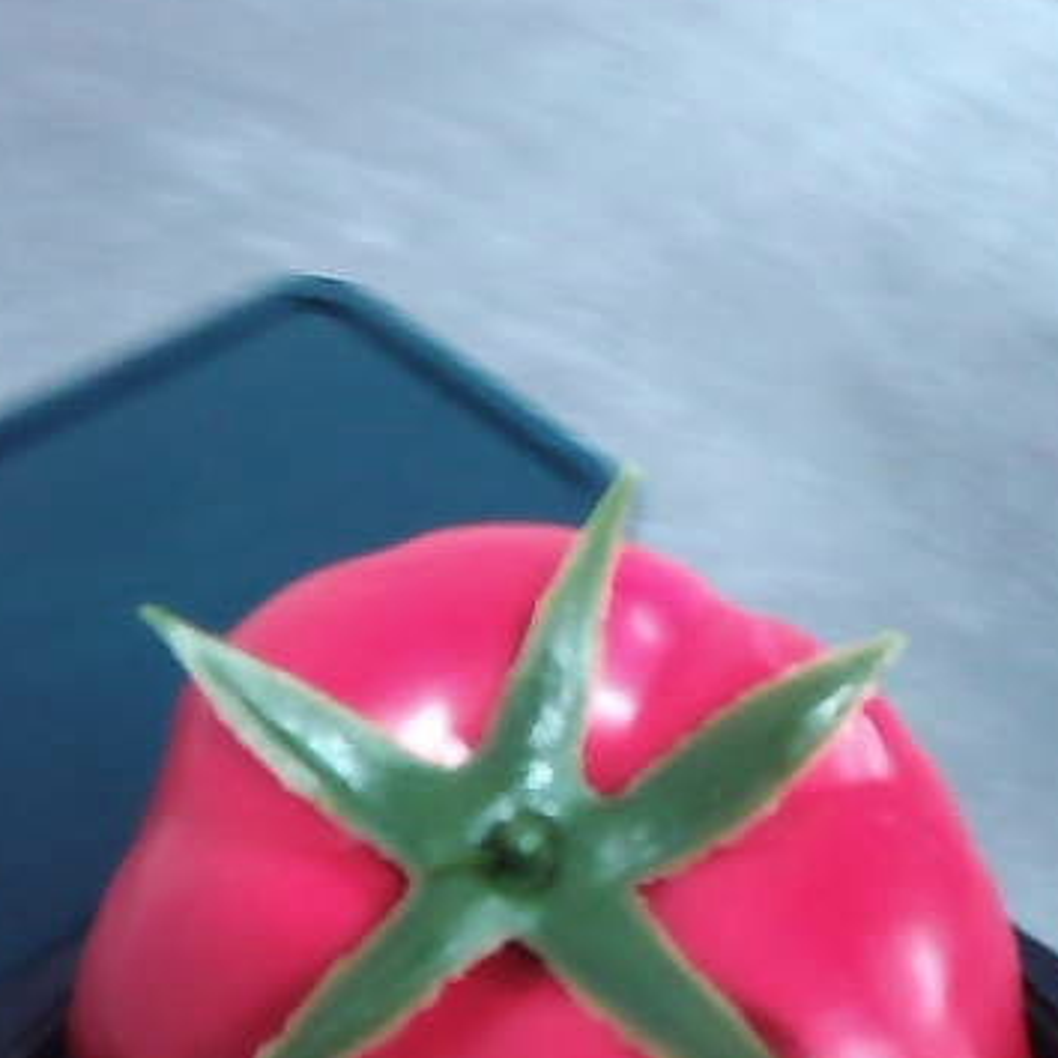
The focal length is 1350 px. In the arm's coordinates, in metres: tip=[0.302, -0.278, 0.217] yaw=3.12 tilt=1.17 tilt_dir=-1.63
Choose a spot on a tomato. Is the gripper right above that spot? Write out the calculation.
Tomato: at (545, 954)
Going straight down, the gripper lands at: (562, 952)
Gap right in the picture ≈ -0.004 m
Gap up in the picture ≈ -0.015 m
Picture right, in the arm's axes = (cos(yaw), sin(yaw)) = (cos(3.12), sin(3.12)) = (-1.000, 0.022)
Picture up, in the arm's axes = (-sin(yaw), cos(yaw)) = (-0.022, -1.000)
Move = gap right × picture right + gap up × picture up = -0.004 × (-1.000, 0.022) + (-0.015) × (-0.022, -1.000) = (0.004, 0.015) m
Goal = tip + move = (0.302, -0.278) + (0.004, 0.015) = (0.306, -0.263) m
Length of the move = √(0.004² + 0.015²) = 0.016 m
Lined up (within 0.02 m)? 0.016 < 0.02, so yes
